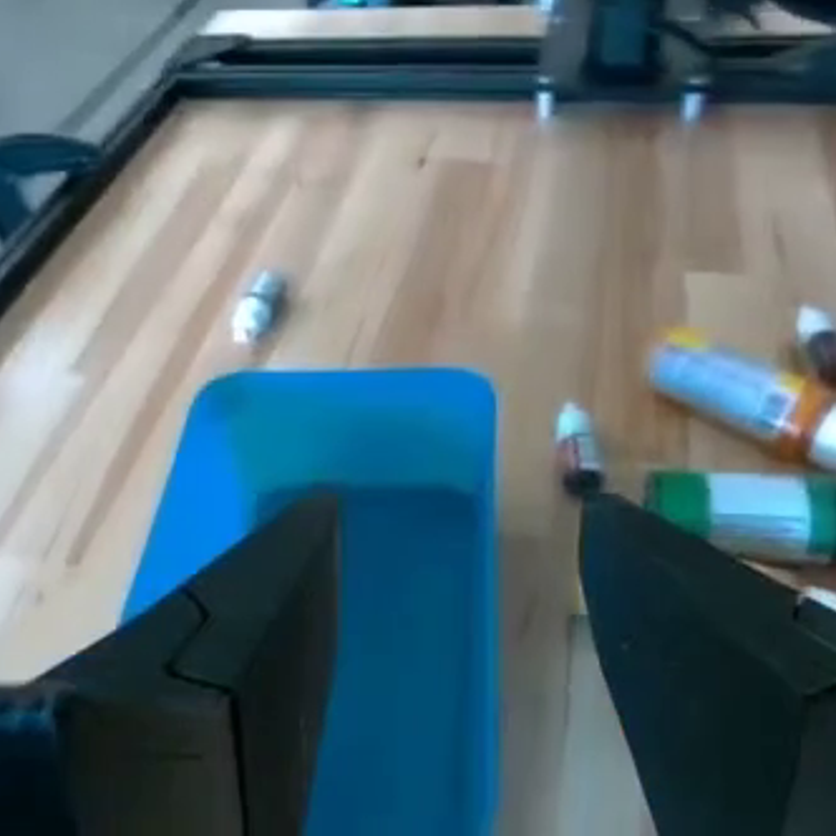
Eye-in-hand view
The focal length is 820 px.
Answer left or right: which side of the green bottle near <791, 519> is the hand on in the photo?

left

Is the claw currently positioned right of the yellow bottle near <759, 399>? Yes or no?

no

From the gripper's fingertips, is the blue tub near <378, 434> at most 10 cm away in a straight line? Yes or no?

no

Does forward motion of 30 cm put the gripper's fingertips on the near side of the point level with the green bottle near <791, 519>? Yes or no?

no

